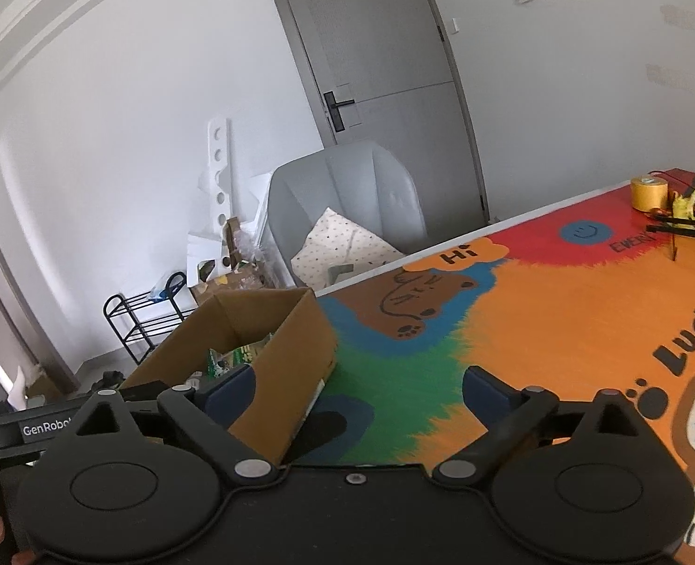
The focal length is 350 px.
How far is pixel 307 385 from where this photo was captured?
1.038 ft

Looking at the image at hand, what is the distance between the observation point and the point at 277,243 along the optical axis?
1031 mm

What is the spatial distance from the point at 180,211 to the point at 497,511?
2.055m

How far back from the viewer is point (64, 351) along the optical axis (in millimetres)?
2014

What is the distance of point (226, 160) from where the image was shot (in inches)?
66.34

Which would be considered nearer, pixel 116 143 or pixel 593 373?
pixel 593 373

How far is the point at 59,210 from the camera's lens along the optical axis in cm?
166.2

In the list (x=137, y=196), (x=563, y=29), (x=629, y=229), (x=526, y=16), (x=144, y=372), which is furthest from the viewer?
(x=137, y=196)

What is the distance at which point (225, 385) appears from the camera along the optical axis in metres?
0.114

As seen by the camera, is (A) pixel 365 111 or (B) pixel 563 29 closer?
(B) pixel 563 29

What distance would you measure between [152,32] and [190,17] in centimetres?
24.1

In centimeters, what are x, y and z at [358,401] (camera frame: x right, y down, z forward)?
(1.1, 11.7, 33.1)

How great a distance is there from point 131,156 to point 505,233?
77.14 inches

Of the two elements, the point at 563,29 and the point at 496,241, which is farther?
the point at 563,29

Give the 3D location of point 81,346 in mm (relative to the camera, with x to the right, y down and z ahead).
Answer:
(-2032, 478, 2074)

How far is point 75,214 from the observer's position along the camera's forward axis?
169.5 centimetres

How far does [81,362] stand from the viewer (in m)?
2.140

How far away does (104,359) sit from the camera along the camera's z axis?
2115 millimetres

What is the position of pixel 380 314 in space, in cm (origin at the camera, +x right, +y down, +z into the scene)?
(4.3, 4.1, 45.6)

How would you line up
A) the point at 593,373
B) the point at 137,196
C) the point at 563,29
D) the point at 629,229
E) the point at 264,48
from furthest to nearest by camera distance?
the point at 137,196 > the point at 264,48 > the point at 563,29 > the point at 629,229 > the point at 593,373

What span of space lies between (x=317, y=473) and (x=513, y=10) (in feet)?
5.196

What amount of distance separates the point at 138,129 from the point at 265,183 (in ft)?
2.785

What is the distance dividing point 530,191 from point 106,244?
242.2 centimetres
